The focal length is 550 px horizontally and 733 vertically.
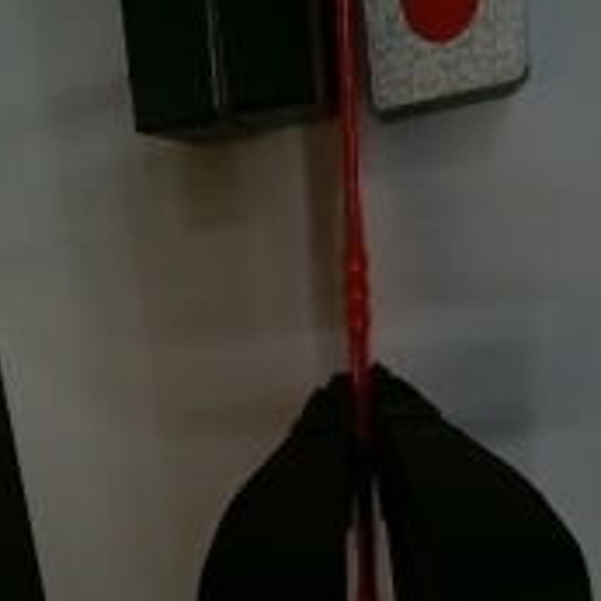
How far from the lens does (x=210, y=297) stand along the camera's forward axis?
0.545 ft

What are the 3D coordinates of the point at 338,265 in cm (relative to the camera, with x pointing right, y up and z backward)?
(1.1, 0.7, -15.8)

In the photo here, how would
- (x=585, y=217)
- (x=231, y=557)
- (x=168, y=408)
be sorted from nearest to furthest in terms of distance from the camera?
(x=231, y=557), (x=585, y=217), (x=168, y=408)

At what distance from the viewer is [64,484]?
183mm

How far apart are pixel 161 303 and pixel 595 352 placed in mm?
128

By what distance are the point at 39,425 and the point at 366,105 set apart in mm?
129

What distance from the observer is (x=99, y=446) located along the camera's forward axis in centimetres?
18.0

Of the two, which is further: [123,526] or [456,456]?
[123,526]

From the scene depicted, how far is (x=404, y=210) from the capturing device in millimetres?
152

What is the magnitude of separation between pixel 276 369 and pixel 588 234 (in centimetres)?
9.3

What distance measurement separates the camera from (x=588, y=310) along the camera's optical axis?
0.15m

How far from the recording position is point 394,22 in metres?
0.13

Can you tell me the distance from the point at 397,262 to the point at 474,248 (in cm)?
2.1

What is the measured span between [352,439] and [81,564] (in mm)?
121

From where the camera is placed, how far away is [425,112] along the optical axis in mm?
146

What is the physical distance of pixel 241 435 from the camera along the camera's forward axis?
171 millimetres

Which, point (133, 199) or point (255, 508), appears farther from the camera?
point (133, 199)

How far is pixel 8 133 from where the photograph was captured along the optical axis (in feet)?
0.56

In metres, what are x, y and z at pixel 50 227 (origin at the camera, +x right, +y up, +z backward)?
(-0.077, 0.016, -0.173)

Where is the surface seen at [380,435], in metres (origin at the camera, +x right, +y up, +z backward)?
(0.016, -0.020, -0.106)

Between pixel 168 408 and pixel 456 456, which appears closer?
pixel 456 456

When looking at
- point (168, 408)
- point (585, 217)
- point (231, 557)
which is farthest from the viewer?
point (168, 408)

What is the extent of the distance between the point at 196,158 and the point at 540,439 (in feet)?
0.39
